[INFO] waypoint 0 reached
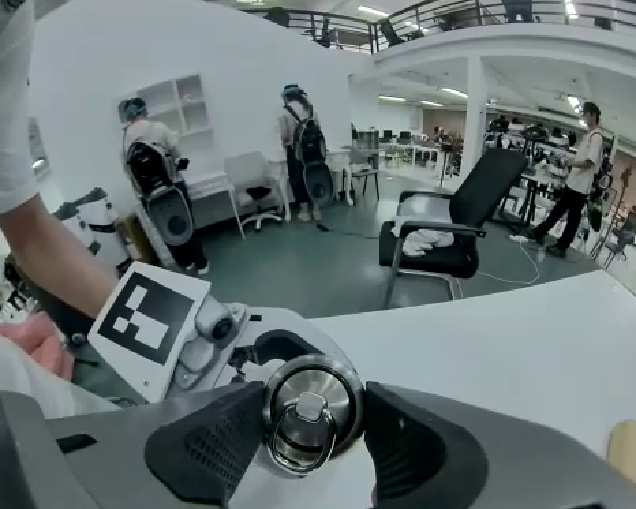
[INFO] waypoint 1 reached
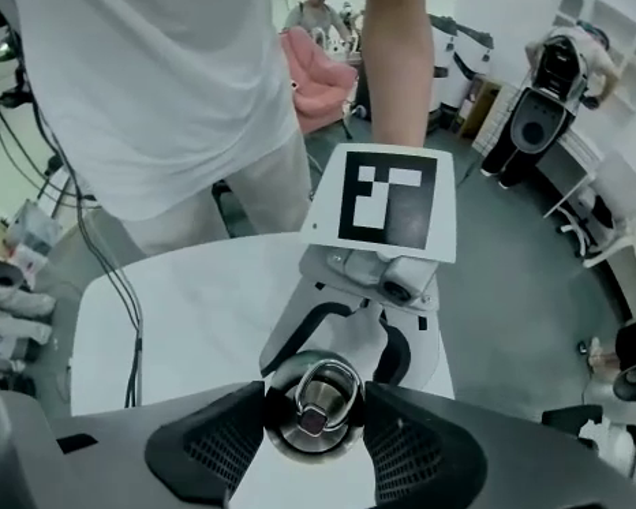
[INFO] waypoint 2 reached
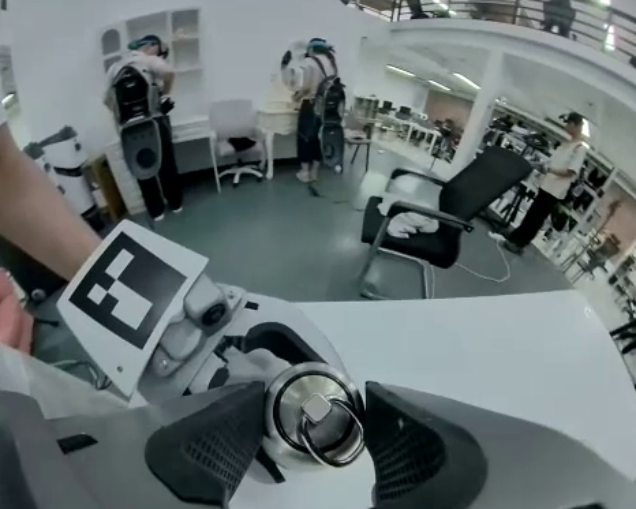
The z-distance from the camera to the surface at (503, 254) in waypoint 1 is 1.175 meters.
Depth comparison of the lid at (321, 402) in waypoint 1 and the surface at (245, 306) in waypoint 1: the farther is the surface at (245, 306) in waypoint 1.
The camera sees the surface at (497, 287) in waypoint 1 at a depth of 1.059 meters.
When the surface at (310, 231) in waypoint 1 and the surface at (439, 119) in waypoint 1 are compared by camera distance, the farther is the surface at (439, 119) in waypoint 1.
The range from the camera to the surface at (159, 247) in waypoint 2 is 0.104 meters.
